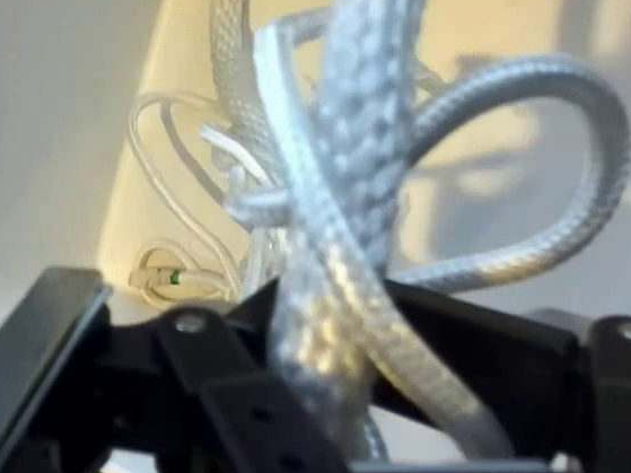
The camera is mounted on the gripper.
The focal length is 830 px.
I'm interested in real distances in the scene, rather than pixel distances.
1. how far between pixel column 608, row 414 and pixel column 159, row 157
about 15.4 inches
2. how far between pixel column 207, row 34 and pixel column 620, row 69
about 8.1 inches
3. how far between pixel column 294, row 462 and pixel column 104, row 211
about 15.9 inches
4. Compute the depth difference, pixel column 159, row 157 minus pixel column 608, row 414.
about 14.3 inches
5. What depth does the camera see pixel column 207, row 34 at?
about 17.7 inches
